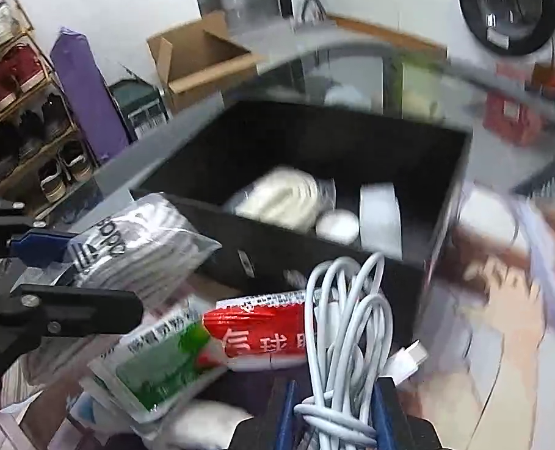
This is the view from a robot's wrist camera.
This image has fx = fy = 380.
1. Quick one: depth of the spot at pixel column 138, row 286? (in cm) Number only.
14.8
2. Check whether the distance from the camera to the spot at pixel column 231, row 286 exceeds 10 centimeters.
yes
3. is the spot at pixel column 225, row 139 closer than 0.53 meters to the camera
yes
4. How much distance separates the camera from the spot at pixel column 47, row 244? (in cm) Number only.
15.8
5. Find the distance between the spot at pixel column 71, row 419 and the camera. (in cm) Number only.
19.7
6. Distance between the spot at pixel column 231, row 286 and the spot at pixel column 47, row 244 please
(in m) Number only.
0.126
